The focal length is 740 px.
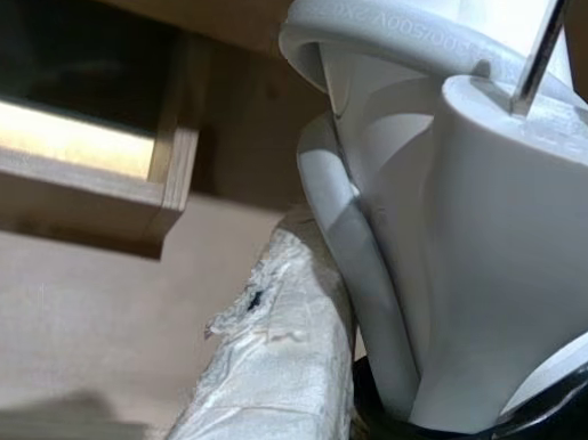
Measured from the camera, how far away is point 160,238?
2.238 ft

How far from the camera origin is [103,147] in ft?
2.323

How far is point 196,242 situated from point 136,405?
154 millimetres

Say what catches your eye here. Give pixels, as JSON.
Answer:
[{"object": "hair dryer", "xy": [434, 11]}]

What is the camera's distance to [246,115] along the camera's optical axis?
764 mm

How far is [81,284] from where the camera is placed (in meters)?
0.663

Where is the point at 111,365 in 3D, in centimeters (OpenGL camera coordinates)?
(-14.9, -12.2, -65.1)

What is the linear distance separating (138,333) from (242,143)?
0.212m

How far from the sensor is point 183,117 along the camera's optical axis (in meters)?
0.676

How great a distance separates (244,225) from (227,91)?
0.450 feet

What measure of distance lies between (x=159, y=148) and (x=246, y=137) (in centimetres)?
10.3

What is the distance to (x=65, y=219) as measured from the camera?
2.113 ft

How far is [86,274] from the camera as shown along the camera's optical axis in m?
0.666

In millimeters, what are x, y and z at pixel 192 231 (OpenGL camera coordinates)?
(-90, -11, -710)

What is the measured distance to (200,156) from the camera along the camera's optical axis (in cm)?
73.1
